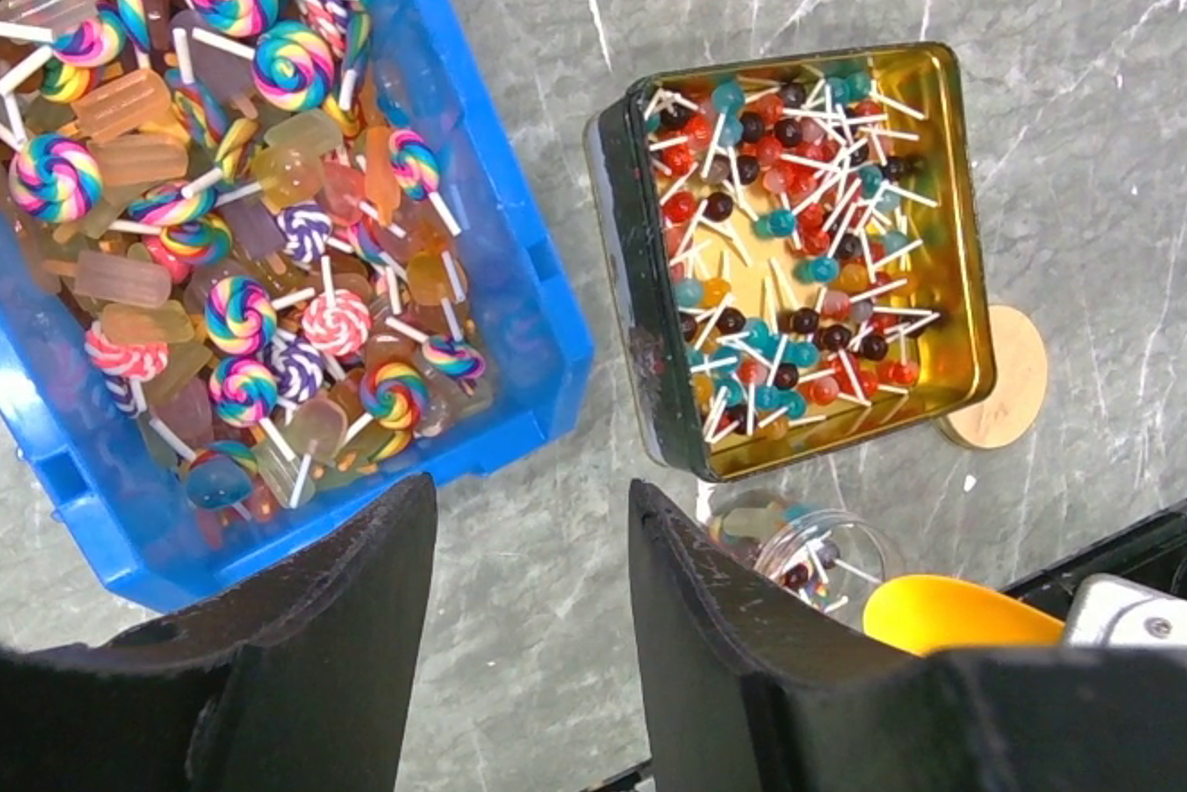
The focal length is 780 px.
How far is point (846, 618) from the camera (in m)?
0.43
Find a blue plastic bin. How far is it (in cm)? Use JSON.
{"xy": [117, 498], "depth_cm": 21.1}
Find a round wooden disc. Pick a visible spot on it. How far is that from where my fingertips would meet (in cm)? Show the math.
Where the fingertips would meet: pixel (529, 496), depth ≈ 14.9 cm
Round wooden disc: pixel (984, 426), depth ≈ 43.9 cm
Ahead = object depth - fingertip depth = 43.9 - 14.9 = 29.0 cm
Right of the fingertips ≈ 24.7 cm
Down from the fingertips ≈ -0.5 cm
Straight-line distance = sqrt(ahead^2 + right^2 + down^2) = sqrt(29.0^2 + 24.7^2 + (-0.5)^2) = 38.1 cm
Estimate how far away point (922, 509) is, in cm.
44.1
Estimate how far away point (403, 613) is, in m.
0.12
